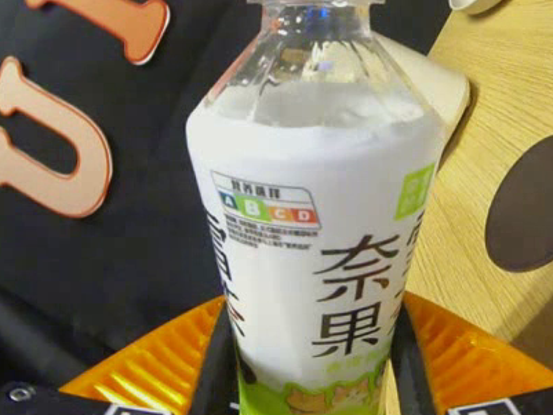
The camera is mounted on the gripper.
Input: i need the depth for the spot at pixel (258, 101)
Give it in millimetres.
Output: around 82 mm
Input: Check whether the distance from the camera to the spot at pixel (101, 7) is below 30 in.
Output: yes
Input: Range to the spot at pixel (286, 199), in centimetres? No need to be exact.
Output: around 8 cm
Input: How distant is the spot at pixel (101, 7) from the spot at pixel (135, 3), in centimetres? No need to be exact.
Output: around 6 cm
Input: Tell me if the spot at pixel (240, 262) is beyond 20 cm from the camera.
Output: no
